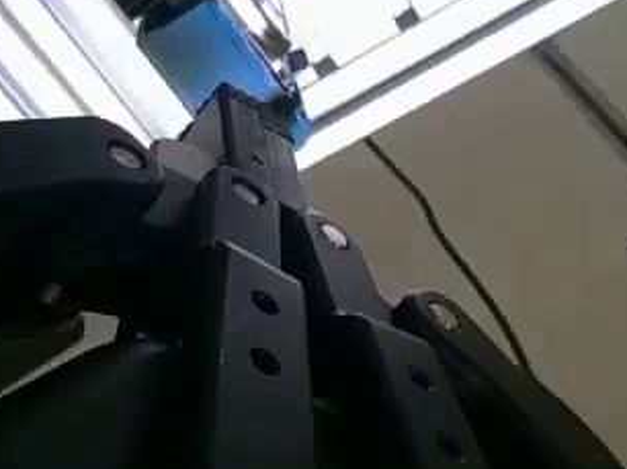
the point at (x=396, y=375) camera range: 4 in
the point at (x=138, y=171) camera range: 4 in
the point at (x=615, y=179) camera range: 54 in
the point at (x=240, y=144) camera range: 5 in
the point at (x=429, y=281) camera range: 59 in
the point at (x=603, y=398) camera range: 65 in
